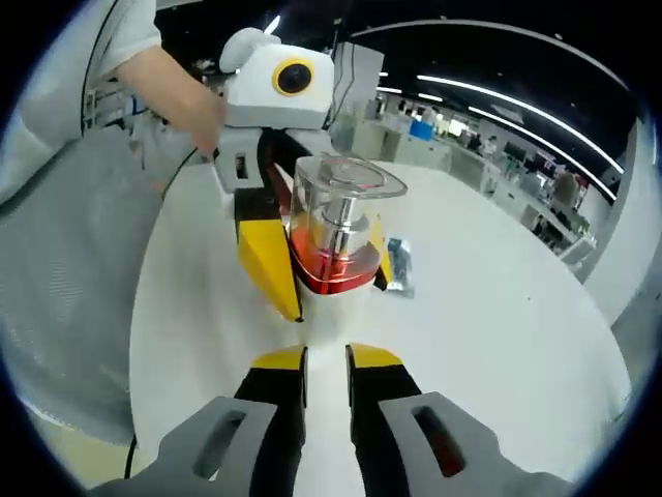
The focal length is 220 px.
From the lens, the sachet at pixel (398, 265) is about 30.1 cm away.
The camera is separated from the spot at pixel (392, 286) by 26.9 cm.
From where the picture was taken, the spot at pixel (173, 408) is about 11.1 cm away.
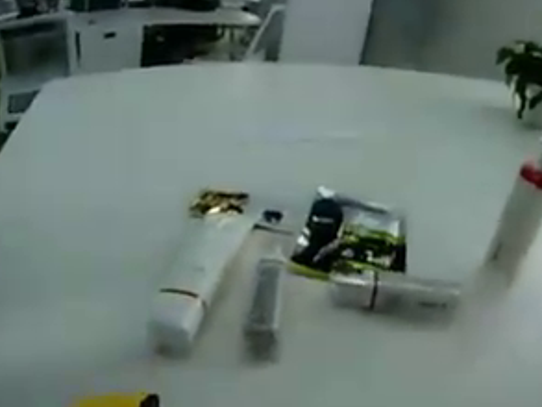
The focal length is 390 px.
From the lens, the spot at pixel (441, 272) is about 38.2 cm away.
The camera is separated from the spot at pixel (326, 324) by 32.3 cm.
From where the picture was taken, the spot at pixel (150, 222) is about 44.0 cm away.
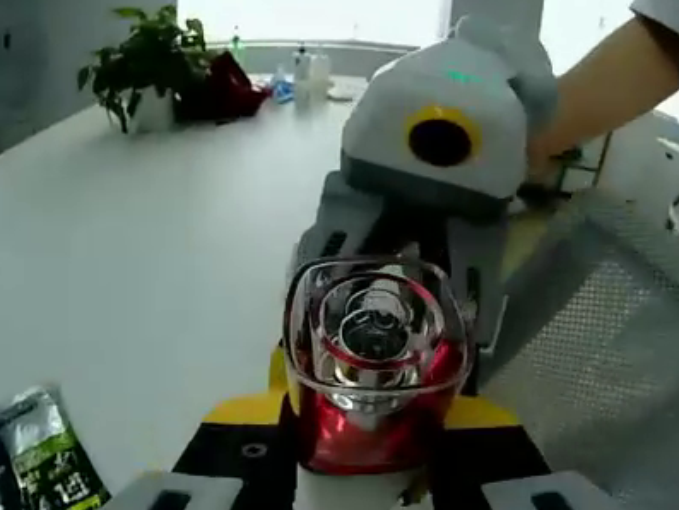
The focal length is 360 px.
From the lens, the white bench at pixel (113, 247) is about 41.3 cm away.
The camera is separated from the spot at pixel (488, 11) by 178.5 cm.
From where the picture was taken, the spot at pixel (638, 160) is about 212.2 cm away.
